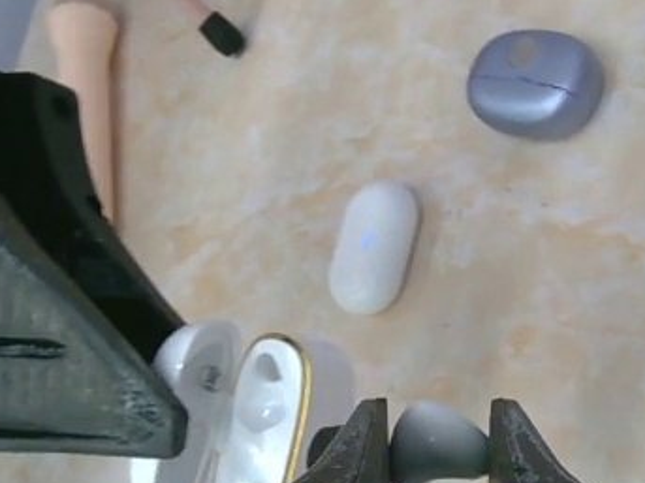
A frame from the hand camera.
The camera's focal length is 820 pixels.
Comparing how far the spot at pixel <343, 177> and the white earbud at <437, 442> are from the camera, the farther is the spot at pixel <343, 177>.
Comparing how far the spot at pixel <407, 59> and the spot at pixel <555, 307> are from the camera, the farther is the spot at pixel <407, 59>.
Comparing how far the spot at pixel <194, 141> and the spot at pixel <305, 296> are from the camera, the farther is the spot at pixel <194, 141>.
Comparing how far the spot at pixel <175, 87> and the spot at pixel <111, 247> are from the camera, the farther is the spot at pixel <175, 87>.
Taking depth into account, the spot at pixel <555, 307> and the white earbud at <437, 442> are two hundred seventeen millimetres apart.
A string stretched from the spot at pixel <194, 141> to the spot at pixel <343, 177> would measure one hundred forty-nine millimetres.
